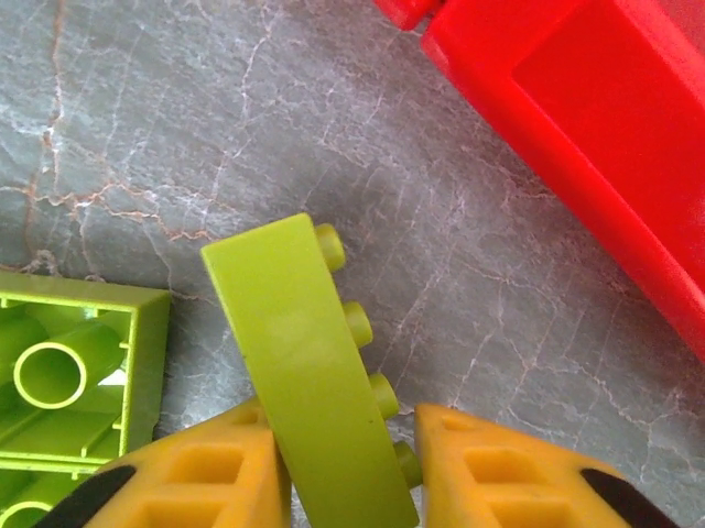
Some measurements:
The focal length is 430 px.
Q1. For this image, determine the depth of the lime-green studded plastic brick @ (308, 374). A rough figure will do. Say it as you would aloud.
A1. Seventy-five millimetres.

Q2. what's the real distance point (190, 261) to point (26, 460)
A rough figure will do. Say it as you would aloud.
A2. Forty-nine millimetres.

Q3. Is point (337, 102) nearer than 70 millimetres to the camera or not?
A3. No.

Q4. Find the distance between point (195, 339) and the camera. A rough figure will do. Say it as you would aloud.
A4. One hundred five millimetres.

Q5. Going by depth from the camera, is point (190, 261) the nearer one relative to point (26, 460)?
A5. No.

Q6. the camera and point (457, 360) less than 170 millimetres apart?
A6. Yes.

